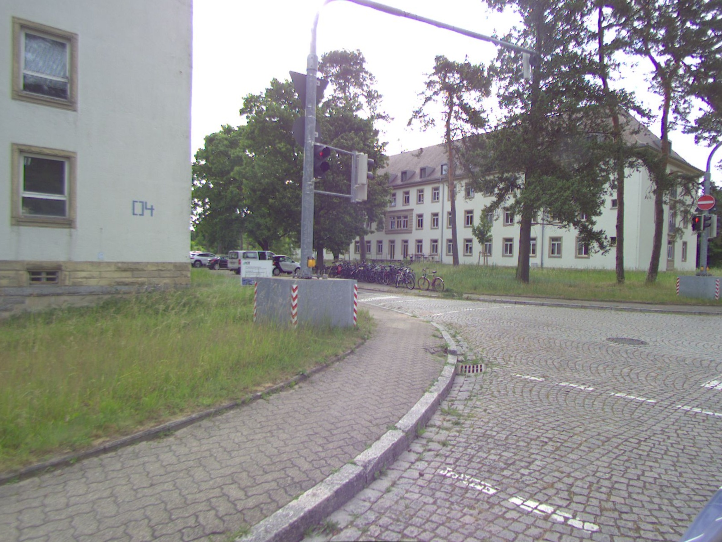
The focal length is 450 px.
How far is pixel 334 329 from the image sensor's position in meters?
7.91

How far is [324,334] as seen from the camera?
24.3 feet

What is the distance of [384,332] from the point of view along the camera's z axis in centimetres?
884

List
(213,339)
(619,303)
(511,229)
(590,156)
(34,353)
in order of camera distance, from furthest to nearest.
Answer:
(511,229) > (590,156) > (619,303) > (213,339) > (34,353)

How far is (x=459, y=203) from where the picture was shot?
188 ft

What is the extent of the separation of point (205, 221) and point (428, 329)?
48.3 meters

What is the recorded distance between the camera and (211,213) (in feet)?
186

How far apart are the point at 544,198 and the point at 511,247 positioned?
38.6m

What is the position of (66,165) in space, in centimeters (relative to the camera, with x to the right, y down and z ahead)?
(-900, -312, 1397)

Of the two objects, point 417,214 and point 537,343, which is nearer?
point 537,343

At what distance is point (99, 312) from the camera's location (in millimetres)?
13449

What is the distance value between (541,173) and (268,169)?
15402 millimetres

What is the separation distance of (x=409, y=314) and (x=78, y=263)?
10289 mm

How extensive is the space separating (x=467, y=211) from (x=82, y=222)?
4878 cm

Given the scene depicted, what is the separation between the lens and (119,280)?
1473 cm

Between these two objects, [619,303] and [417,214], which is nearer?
[619,303]

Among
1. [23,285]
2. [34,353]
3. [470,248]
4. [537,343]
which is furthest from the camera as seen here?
[470,248]

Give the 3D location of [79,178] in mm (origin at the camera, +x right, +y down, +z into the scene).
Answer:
(-8654, -2739, 14045)

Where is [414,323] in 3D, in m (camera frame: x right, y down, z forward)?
(1.26, 1.16, 10.29)

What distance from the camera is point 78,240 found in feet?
46.3

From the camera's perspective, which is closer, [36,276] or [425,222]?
[36,276]

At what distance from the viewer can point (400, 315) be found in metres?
12.0

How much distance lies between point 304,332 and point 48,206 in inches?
556
